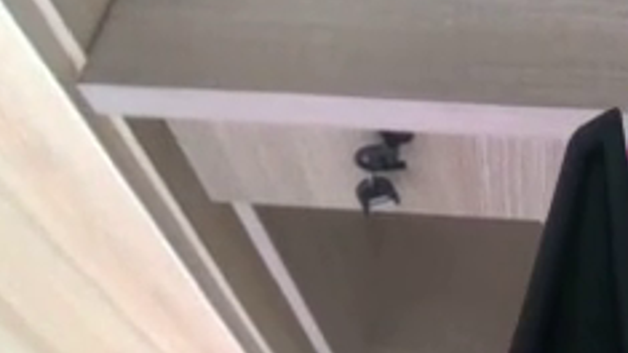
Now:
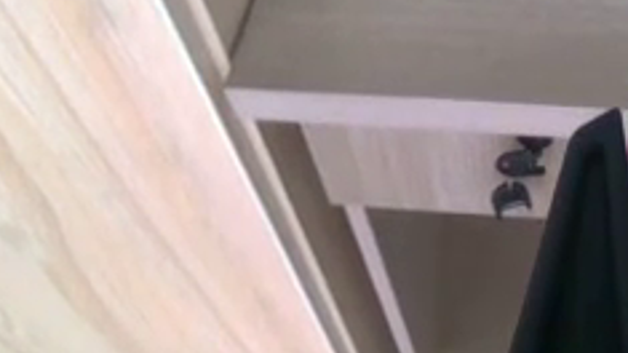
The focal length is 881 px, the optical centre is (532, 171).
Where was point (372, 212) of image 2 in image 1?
[261, 209]
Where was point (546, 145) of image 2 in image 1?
[406, 140]
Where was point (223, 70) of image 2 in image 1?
[78, 66]
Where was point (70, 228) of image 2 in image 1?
out of view
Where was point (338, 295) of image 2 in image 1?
[241, 292]
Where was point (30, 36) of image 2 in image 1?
out of view
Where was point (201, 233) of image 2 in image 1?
[86, 230]
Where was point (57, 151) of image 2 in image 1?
out of view
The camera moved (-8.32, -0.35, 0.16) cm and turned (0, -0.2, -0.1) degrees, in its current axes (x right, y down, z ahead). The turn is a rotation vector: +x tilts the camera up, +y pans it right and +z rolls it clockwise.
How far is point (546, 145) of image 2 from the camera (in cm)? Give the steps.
Match in image 1: (406, 140)
Lens distortion: small
With the camera's turn undone = (406, 140) rotated by (0, 0.2, 0.1) degrees = (409, 140)
Disparity in x = 409 − 546 = -137 px
Pixels from centre = 409 − 532 = -123 px
Depth = (focal length × move right − pixels from centre × move ahead) ÷ disparity = (881 × (-8.32) − (-123) × 0.16) ÷ (-137) = (-7329.92 − (-19.68)) ÷ (-137) = -7310.24 ÷ (-137) = 53.4 cm
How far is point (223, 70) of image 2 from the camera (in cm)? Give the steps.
Match in image 1: (78, 66)
Lens distortion: small
With the camera's turn undone = (78, 66) rotated by (0, 0.2, 0.1) degrees = (82, 65)
Disparity in x = 82 − 223 = -141 px
Pixels from centre = 82 − 532 = -450 px
Depth = (focal length × move right − pixels from centre × move ahead) ÷ disparity = (881 × (-8.32) − (-450) × 0.16) ÷ (-141) = (-7329.92 − (-72)) ÷ (-141) = -7257.92 ÷ (-141) = 51.5 cm
